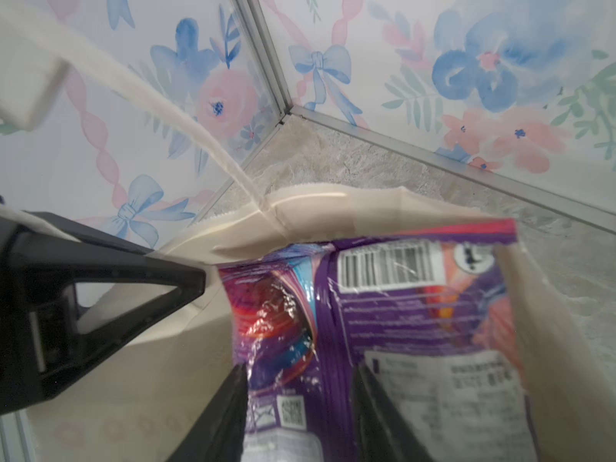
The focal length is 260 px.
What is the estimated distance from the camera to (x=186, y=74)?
445 mm

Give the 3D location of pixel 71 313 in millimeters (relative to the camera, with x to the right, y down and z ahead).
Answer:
(-104, 34, 111)

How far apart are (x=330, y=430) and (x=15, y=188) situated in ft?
1.590

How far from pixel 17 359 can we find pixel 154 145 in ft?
1.423

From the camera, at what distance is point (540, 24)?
10.15 inches

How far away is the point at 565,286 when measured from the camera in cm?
31.3

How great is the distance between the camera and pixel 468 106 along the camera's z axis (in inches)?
14.15

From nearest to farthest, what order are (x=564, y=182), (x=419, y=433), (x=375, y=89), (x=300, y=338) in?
1. (x=419, y=433)
2. (x=300, y=338)
3. (x=564, y=182)
4. (x=375, y=89)

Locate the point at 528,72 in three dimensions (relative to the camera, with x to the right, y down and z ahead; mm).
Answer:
(244, -164, 292)

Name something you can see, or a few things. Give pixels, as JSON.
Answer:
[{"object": "purple snack", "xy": [410, 319]}, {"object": "paper bag", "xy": [330, 208]}]

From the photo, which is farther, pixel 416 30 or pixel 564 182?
pixel 564 182

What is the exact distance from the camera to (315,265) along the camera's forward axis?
11.2cm

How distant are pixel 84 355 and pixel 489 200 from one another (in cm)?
45.0

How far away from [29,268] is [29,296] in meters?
0.010

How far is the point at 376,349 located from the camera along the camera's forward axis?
0.098 m

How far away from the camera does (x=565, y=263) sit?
32.2 centimetres

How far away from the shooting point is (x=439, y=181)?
1.350 feet

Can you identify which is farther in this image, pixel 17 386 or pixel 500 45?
pixel 500 45
